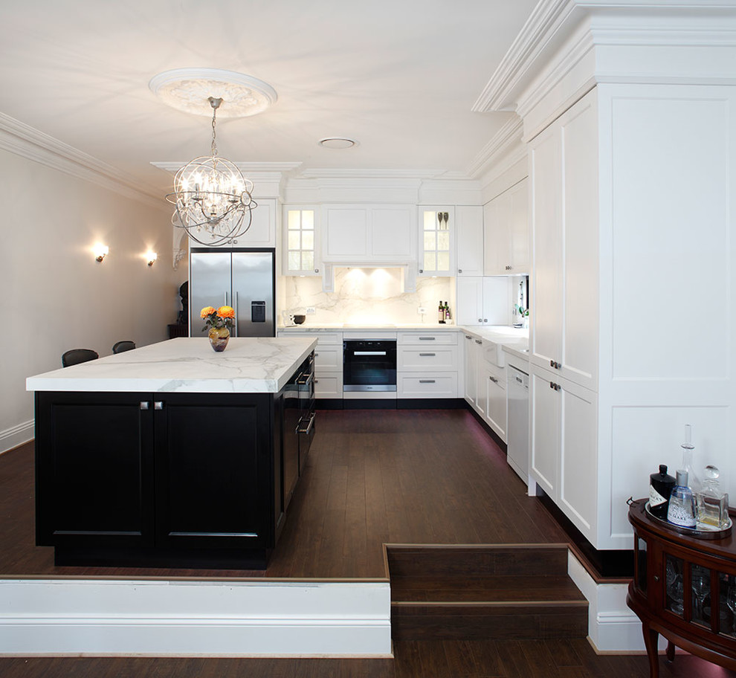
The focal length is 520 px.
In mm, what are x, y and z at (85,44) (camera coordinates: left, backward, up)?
(1510, -2756, 1570)

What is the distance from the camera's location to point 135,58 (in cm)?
289

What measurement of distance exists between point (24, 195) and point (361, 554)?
13.2 ft

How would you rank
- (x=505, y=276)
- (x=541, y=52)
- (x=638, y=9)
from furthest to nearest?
(x=505, y=276)
(x=541, y=52)
(x=638, y=9)

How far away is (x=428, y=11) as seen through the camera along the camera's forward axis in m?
2.42

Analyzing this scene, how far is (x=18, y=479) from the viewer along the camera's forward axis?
3523mm

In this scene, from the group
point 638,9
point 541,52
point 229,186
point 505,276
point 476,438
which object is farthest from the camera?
point 505,276

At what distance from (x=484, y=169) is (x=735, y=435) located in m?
3.69

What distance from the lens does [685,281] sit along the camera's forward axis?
225 centimetres

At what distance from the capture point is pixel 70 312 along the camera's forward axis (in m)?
4.95

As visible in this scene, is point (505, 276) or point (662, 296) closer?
point (662, 296)

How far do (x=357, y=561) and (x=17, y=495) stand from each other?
7.54 ft

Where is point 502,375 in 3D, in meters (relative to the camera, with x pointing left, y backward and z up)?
(-1.07, -4.10, -0.29)

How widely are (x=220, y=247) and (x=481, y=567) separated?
4153mm

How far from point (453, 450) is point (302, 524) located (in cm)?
176

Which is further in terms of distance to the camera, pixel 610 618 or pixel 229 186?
pixel 229 186

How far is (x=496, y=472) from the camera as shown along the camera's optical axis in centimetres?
374

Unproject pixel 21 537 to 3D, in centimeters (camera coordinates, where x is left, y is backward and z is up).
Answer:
(179, -267, -103)

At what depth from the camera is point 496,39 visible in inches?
105

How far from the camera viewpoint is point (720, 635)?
1.78 m

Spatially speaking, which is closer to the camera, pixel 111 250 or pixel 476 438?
pixel 476 438

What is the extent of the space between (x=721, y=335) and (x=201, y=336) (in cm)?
472

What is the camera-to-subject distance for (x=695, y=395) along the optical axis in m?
2.26
